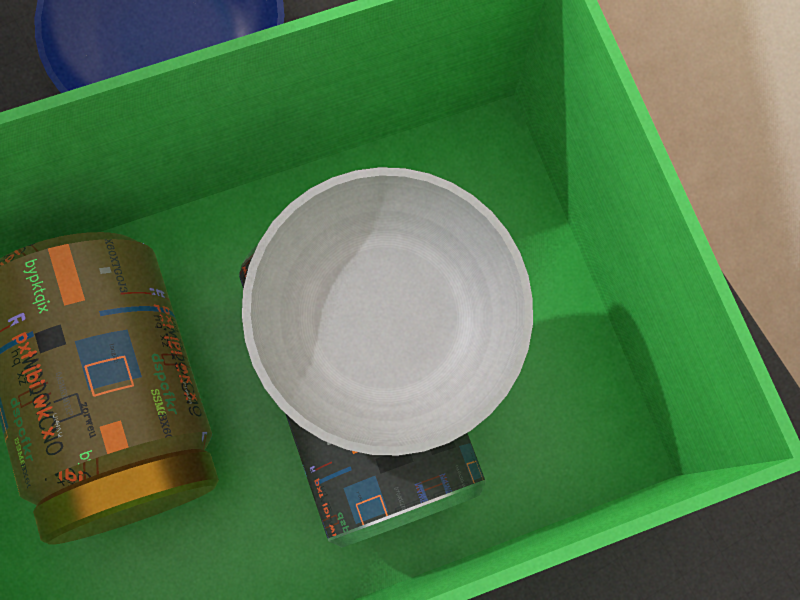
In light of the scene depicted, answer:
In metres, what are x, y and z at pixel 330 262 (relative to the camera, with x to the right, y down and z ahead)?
(-0.026, -0.014, 0.344)

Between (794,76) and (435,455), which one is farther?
(794,76)

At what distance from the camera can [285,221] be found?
0.324 metres

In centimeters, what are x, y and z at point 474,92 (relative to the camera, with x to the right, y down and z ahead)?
(3.4, -9.5, 42.3)

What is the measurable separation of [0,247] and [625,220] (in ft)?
0.868

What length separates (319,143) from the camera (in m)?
0.416

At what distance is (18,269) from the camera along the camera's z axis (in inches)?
13.44

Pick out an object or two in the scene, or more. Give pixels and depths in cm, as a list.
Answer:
- bowl (387, 311): 34.3 cm

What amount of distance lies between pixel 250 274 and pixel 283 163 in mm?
116

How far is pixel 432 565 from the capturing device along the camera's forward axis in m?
0.391

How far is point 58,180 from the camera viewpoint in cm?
36.1

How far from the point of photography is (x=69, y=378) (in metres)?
0.332

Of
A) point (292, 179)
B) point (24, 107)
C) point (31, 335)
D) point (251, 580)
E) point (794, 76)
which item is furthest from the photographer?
point (794, 76)

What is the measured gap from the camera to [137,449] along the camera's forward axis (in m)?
0.331

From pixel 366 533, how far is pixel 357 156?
181 mm

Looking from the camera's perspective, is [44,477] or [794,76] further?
[794,76]

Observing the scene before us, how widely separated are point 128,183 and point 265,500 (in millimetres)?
146

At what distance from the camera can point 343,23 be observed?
32.6 cm
